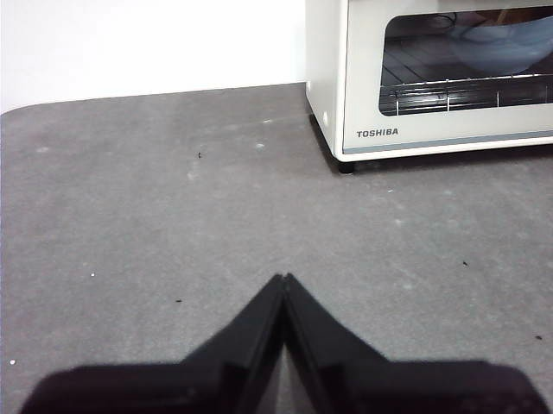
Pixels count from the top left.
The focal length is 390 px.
Would the gripper have to move left or right to meet the pale blue bowl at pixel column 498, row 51?
right
Tell me how much farther the gripper must advance to line up with the pale blue bowl.
about 28.1 centimeters
Should the gripper go up or down in the onboard camera view so it's aimed squarely at the pale blue bowl?
up
